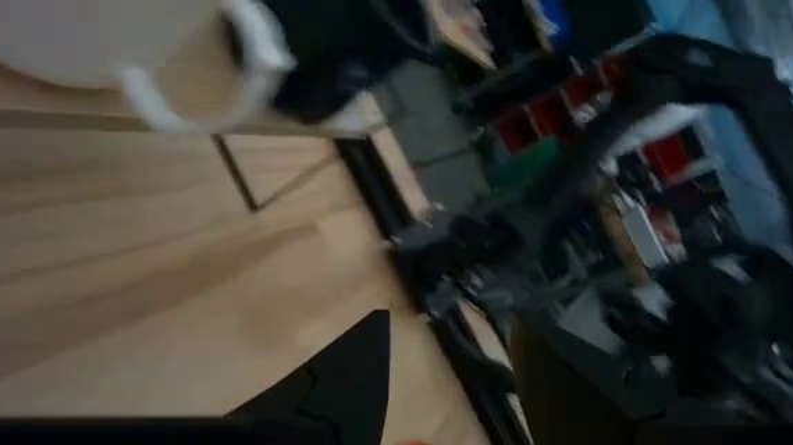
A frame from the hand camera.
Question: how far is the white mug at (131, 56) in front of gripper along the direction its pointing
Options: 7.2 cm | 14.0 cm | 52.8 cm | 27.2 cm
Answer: 7.2 cm

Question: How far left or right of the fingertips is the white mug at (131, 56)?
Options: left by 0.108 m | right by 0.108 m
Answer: left by 0.108 m

